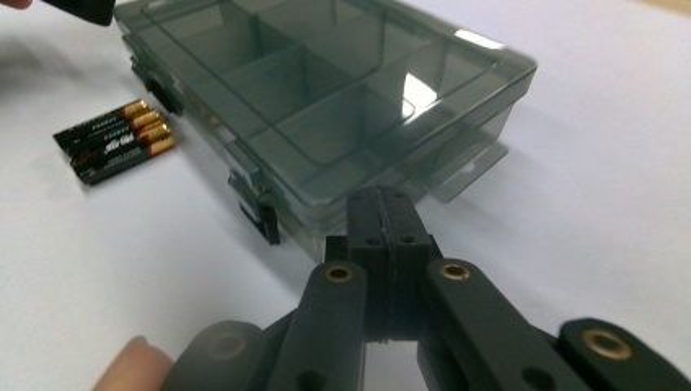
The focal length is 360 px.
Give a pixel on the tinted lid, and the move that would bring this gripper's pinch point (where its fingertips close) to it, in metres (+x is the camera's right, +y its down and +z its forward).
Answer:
(326, 74), offset (-0.018, -0.065, 0.060)

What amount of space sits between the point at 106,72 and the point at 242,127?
0.594 feet

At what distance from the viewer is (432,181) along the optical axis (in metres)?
0.16

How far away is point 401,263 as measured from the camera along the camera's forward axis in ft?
0.25

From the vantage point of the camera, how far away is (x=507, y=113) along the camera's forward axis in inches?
6.95

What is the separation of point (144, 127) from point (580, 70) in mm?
277

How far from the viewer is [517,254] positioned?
0.15 m

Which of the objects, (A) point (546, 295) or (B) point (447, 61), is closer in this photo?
(A) point (546, 295)

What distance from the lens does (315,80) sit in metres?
0.17

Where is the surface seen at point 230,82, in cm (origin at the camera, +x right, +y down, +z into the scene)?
(-5.3, -5.3, 16.5)

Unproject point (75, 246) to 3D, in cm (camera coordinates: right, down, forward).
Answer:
(-12.4, 2.4, 16.2)

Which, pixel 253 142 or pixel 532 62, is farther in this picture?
pixel 532 62

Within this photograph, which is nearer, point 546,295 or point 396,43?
point 546,295

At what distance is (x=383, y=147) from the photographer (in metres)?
0.14

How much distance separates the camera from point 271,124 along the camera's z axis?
5.70 inches

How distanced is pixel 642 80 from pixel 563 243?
15.4 centimetres

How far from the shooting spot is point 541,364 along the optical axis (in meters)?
0.05

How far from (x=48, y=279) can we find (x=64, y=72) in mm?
178
